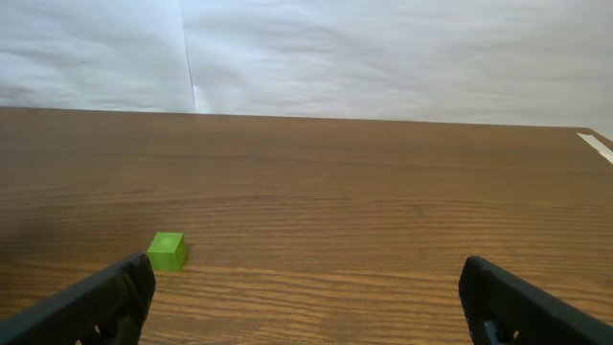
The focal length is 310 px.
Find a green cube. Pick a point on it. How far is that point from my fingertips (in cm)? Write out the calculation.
Where the fingertips would meet: at (305, 272), depth ≈ 9.9 cm
Green cube: at (167, 251), depth ≈ 29.5 cm
Ahead = object depth - fingertip depth = 29.5 - 9.9 = 19.6 cm
Right of the fingertips ≈ -13.0 cm
Down from the fingertips ≈ 4.1 cm
Total distance = √(ahead² + right² + down²) = √(19.6² + (-13.0)² + 4.1²) = 23.9 cm
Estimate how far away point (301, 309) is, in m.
0.28
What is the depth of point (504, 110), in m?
0.61
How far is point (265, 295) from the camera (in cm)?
28.5
